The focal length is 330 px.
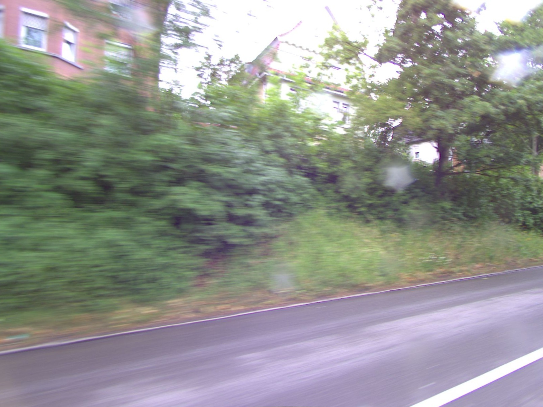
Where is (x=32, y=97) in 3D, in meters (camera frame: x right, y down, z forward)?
(-4.53, -1.94, 6.64)

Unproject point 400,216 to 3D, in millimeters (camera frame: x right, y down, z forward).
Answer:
(4203, 403, 10640)

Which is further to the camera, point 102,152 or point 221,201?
point 221,201

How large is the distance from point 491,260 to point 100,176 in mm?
10603

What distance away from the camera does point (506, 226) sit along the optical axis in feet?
43.0

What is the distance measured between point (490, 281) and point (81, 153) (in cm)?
914

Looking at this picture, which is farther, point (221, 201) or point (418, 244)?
point (418, 244)

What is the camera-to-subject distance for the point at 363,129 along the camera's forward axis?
34.0 feet

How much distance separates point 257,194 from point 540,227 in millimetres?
14209

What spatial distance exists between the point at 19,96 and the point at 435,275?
9.64 metres

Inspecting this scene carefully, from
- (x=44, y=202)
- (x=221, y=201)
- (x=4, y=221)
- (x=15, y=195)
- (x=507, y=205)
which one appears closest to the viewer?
(x=4, y=221)

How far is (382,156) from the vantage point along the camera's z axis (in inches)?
460

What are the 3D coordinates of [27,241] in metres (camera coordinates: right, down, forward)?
(-3.44, 0.52, 4.92)

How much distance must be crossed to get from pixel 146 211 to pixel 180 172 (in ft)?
4.22

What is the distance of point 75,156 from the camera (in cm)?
614

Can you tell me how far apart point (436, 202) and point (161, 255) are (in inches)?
336

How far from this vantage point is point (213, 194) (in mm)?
6459

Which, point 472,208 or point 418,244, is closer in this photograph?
point 418,244

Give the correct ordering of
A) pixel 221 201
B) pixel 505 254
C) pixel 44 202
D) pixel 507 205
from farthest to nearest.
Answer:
1. pixel 507 205
2. pixel 505 254
3. pixel 221 201
4. pixel 44 202

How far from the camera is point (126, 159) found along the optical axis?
19.1 ft

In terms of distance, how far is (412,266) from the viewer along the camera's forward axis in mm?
8275

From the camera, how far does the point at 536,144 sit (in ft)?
66.8

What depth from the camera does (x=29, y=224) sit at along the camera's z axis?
5.08m
